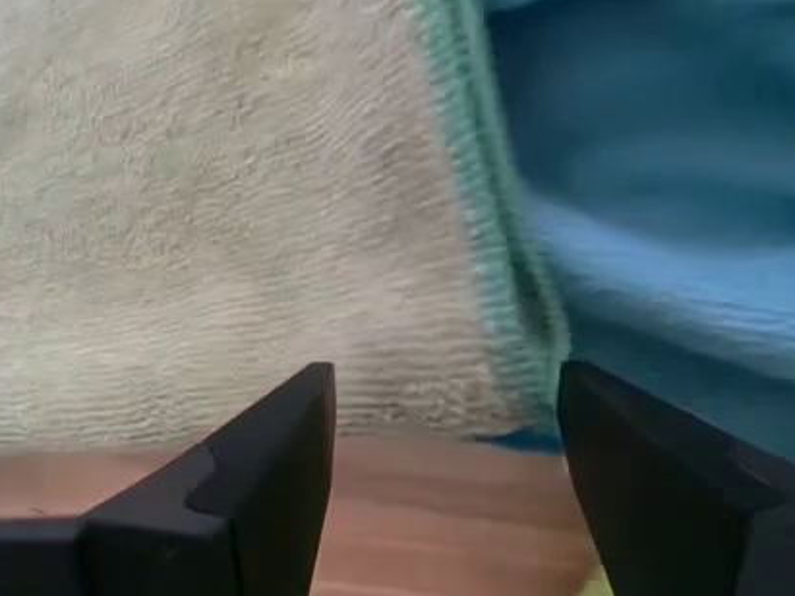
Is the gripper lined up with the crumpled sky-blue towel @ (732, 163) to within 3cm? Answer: No.
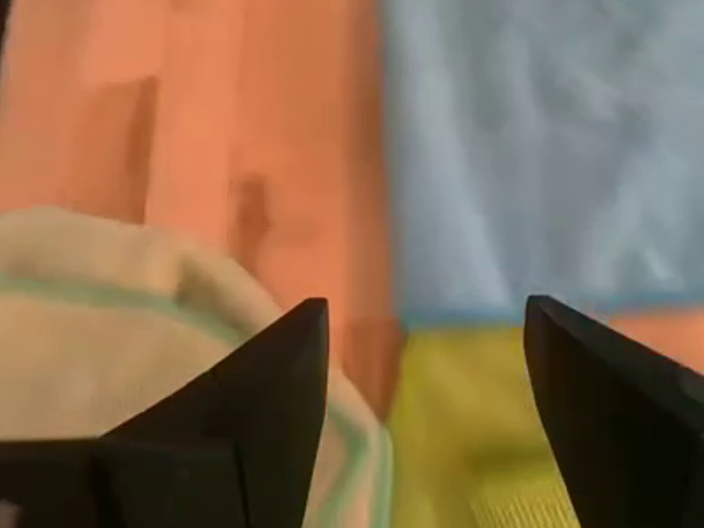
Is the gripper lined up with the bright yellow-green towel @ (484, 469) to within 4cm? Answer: No.
